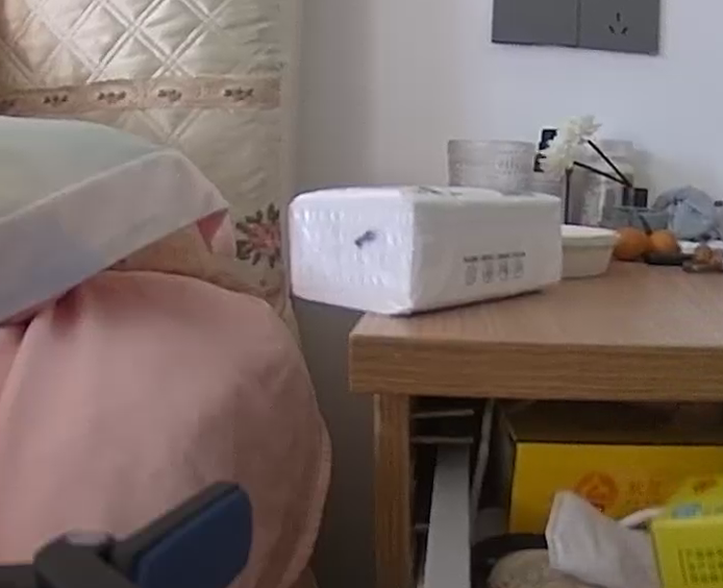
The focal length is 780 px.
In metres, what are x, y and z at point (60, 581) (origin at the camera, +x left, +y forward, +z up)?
(0.038, 0.084, -0.034)

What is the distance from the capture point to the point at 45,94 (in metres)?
0.62

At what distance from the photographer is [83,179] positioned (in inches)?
15.78

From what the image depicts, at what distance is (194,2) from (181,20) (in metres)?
0.02

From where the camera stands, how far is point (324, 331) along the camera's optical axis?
29.08 inches

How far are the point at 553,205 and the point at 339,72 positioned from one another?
0.38m

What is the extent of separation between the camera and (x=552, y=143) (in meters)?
0.67

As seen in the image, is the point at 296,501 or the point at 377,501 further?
the point at 296,501

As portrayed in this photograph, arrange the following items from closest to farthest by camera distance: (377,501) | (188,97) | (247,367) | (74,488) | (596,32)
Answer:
(74,488), (377,501), (247,367), (188,97), (596,32)

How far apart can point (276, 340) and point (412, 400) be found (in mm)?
211

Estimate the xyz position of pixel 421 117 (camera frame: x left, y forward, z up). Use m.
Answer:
(-0.056, 0.740, 0.172)

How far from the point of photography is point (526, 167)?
629 millimetres

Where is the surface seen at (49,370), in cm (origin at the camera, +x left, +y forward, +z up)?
(14.0, 32.1, -3.2)

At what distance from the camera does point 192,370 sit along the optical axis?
413 millimetres

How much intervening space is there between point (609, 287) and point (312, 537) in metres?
0.25

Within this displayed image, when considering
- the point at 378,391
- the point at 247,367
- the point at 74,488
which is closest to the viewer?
the point at 74,488

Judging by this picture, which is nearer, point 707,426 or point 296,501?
point 707,426

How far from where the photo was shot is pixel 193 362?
0.42 meters

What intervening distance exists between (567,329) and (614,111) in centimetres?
46.0

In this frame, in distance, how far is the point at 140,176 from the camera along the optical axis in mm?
434

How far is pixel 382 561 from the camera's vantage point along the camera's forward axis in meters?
0.35

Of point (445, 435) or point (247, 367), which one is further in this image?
point (247, 367)

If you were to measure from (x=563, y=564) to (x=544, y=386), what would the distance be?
0.07 m
